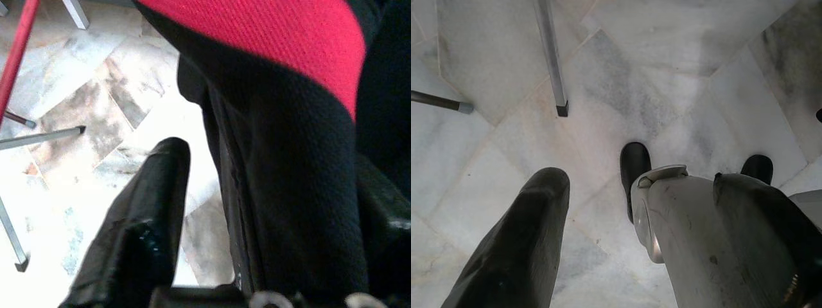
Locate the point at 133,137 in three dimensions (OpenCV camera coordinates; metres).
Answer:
(-0.253, -0.048, 0.921)

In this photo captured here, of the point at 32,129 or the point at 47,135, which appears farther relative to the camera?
the point at 32,129

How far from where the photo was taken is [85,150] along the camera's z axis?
0.911 m

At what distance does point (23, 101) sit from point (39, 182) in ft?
1.178

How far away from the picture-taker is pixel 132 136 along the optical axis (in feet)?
3.027

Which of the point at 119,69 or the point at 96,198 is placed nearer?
the point at 96,198

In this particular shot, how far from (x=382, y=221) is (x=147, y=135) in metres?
0.900

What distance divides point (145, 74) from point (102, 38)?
28.4 cm

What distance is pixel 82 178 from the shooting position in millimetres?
872

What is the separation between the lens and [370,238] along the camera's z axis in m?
0.061

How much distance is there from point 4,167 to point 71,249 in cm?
39.7

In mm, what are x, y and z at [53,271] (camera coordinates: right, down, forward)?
(-446, 356, 761)

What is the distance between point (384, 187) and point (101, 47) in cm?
122.2

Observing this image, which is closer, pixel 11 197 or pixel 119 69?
pixel 11 197

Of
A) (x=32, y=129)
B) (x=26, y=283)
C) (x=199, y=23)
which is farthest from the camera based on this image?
(x=32, y=129)

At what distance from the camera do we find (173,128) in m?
0.927

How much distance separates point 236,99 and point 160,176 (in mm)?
29

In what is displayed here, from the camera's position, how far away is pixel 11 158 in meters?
0.913

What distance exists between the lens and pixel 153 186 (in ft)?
0.220

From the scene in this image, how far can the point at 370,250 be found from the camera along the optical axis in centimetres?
6.1

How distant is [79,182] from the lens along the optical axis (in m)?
0.867

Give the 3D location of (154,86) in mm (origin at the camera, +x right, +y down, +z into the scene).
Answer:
(-196, -251, 1004)

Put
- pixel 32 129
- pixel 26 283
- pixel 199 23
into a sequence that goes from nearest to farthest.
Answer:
pixel 199 23 < pixel 26 283 < pixel 32 129
